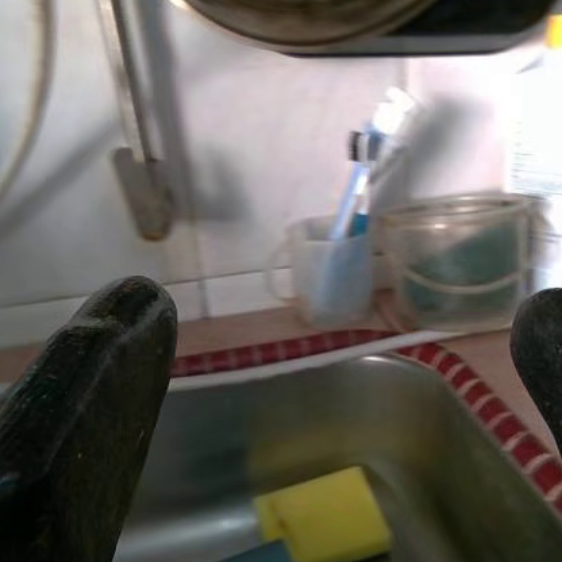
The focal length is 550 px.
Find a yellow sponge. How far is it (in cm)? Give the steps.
Pixel: (327, 518)
Opposite edges: (268, 541), (377, 507)
Size in the image = √((377 − 268)² + (541 − 507)²) = 114 px
True size ≈ 8.8 cm
Depth = focal length × true size / size in the image = 550 × 8.8 / 114 = 42.5 cm
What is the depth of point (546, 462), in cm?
28.8
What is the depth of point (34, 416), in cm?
6.1
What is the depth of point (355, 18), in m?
0.371
